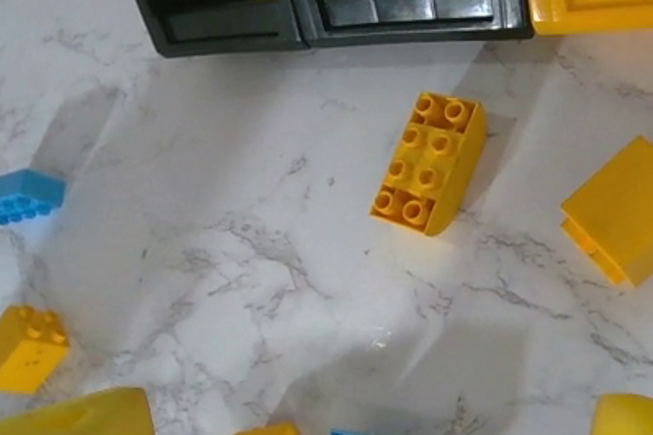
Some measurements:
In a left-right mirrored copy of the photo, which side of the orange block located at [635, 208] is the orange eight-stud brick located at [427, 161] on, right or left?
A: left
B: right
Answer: B
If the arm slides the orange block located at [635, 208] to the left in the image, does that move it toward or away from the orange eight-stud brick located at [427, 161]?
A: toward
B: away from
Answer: A
